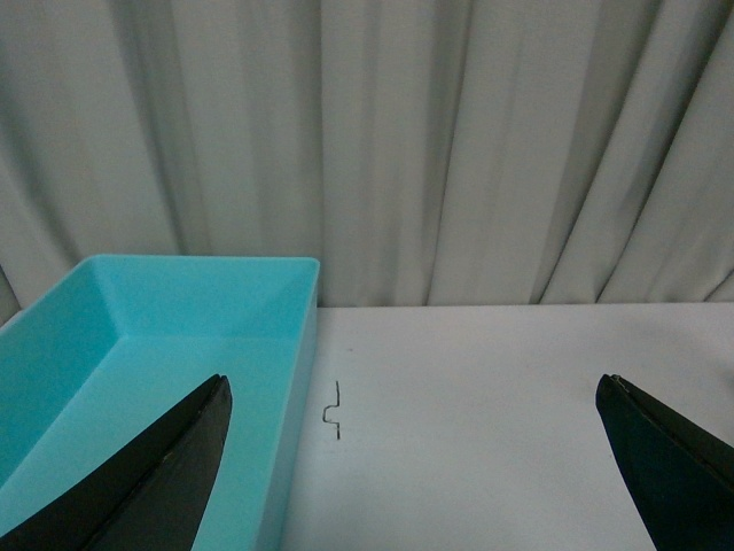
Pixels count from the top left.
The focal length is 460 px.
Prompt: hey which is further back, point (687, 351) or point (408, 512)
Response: point (687, 351)

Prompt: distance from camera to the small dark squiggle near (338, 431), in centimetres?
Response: 40.3

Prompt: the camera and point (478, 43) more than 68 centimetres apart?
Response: Nope

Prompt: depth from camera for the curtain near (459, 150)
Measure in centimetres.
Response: 43.7

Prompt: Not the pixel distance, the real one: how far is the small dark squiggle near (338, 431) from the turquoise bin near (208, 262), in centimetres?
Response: 20.5

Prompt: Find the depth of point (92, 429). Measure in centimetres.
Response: 40.0

